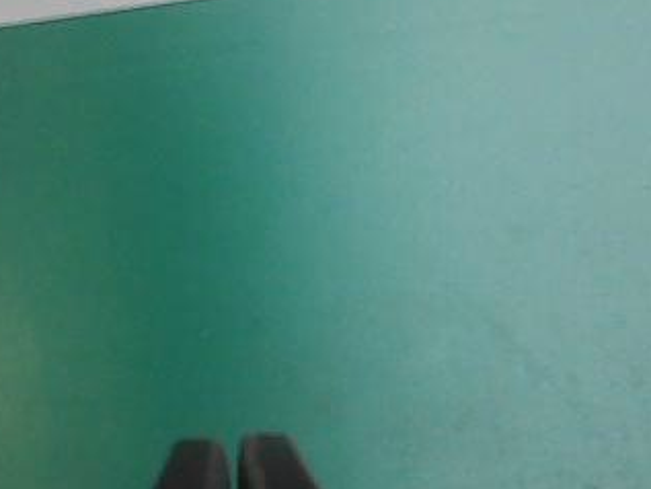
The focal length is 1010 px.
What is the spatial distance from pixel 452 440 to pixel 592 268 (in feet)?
0.365

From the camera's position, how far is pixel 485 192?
20.63 inches

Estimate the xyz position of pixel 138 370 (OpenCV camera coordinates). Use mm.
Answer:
(-89, 61, 478)

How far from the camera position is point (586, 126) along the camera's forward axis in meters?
0.543

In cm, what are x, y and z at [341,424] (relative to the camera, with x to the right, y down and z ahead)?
(0.7, 8.0, 45.5)

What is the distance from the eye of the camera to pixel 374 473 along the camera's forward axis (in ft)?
1.449

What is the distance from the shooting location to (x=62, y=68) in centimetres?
59.8

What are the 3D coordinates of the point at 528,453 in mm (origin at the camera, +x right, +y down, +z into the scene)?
(85, 89, 443)

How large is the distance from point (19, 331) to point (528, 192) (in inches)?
10.40

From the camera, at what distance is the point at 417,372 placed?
1.533 ft

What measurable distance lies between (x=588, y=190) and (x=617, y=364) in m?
0.098

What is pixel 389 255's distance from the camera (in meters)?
0.505

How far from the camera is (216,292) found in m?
0.500

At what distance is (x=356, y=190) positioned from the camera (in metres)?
0.530

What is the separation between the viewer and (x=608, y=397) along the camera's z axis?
1.493 feet

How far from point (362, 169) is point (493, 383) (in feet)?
0.452

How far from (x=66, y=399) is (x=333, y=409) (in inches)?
4.98

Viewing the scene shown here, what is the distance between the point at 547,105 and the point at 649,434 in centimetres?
18.9
